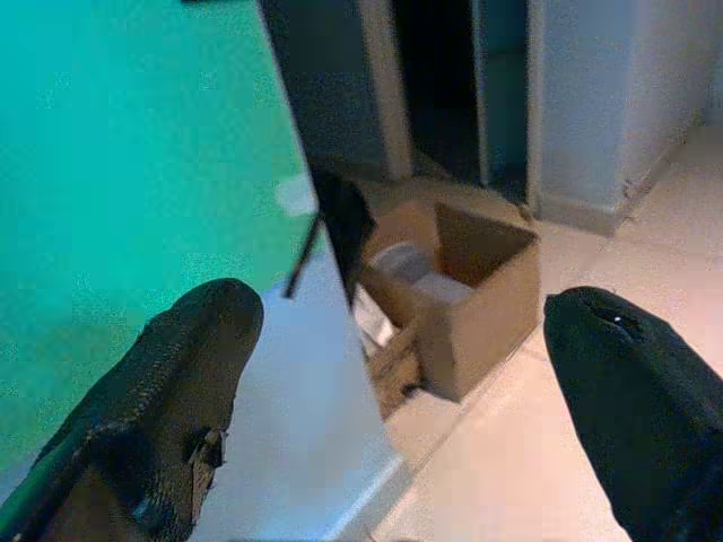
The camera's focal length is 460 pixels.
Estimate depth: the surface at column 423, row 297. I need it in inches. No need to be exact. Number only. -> 34
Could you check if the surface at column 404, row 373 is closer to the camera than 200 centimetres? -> Yep
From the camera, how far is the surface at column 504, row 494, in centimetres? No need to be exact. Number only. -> 82
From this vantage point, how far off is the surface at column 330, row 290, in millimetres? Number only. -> 572
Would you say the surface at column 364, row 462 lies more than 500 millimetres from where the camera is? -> Yep
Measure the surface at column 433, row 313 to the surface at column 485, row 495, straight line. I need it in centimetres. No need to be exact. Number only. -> 34
